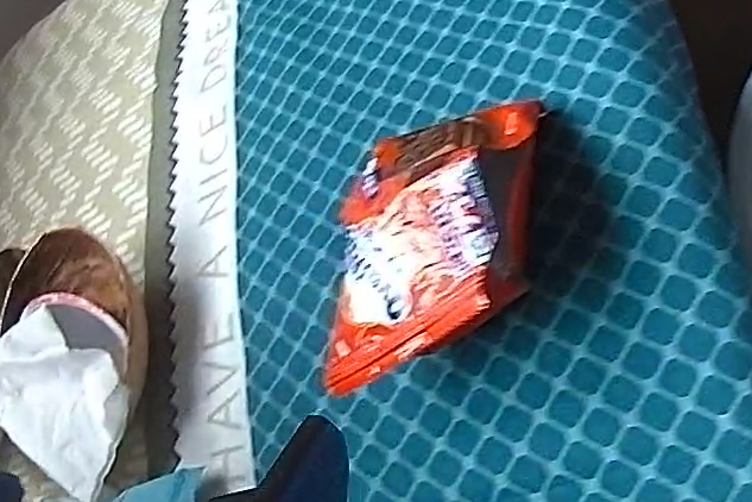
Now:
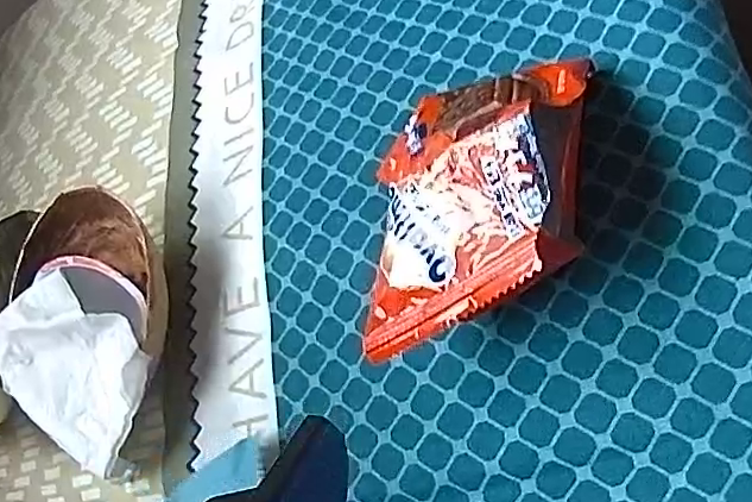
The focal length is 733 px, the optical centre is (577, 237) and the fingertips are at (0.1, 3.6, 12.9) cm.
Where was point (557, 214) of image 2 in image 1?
[505, 254]
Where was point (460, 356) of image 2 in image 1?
[420, 388]
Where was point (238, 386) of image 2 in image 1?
[215, 417]
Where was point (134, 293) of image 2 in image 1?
[116, 328]
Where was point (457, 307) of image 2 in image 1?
[413, 343]
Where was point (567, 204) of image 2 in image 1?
[515, 243]
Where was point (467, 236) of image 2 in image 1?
[420, 275]
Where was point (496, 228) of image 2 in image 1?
[446, 269]
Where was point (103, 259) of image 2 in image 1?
[87, 296]
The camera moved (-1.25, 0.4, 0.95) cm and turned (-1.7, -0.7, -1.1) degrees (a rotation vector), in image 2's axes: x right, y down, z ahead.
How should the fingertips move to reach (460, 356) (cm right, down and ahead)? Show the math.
Match in image 1: (420, 388)
Lens distortion: too large to triangulate
Depth by eye ≈ 22.3 cm
Right of the camera = (x - centre x) × depth / focal length = (460 - 577) × 22.3 / 733 = -3.6 cm
Down from the camera = (y - centre y) × depth / focal length = (356 - 237) × 22.3 / 733 = 3.6 cm
Offset = (right, down, depth) - fingertips = (-3.6, 3.6, 22.3) - (0.1, 3.6, 12.9) = (-3.7, 0.0, 9.4) cm
Between the fingers? no
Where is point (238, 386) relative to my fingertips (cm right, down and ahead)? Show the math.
Match in image 1: (215, 417)
Lens distortion: too large to triangulate
Depth by eye ≈ 24.6 cm
Right of the camera ≈ -12.5 cm
Down from the camera ≈ 5.5 cm
Offset = (right, down, depth) - fingertips = (-12.5, 5.5, 24.6) - (0.1, 3.6, 12.9) = (-12.6, 1.9, 11.7) cm
Between the fingers? no
